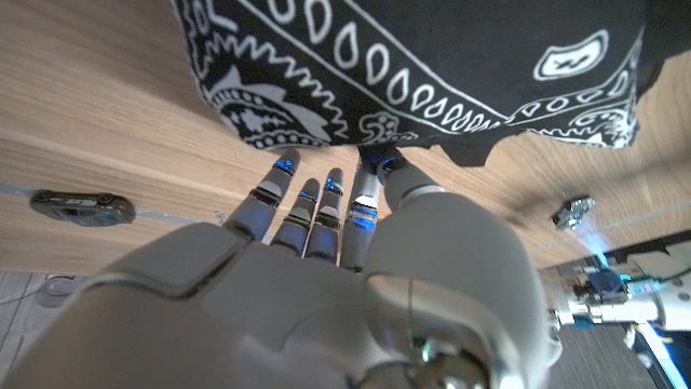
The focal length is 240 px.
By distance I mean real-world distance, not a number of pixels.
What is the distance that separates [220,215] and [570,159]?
439mm

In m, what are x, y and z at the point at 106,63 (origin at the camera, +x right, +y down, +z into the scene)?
(-0.151, -0.080, 0.149)

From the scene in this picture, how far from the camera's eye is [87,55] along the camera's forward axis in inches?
5.66

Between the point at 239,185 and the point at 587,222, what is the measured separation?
2.117 ft

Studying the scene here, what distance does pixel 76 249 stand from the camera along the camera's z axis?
344mm

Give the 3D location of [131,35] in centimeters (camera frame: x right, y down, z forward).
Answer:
(-12.6, -8.9, 13.8)

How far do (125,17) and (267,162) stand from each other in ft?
0.421

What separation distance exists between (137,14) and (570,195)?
20.54 inches

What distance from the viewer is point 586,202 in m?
0.392

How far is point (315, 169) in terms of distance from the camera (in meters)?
0.254

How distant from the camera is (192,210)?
11.66 inches

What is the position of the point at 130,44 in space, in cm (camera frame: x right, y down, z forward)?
(-13.0, -8.6, 14.2)

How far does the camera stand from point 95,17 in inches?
5.10

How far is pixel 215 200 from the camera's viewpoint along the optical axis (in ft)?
0.931

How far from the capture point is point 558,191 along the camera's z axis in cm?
35.7

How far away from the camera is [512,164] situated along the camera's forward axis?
0.286 m
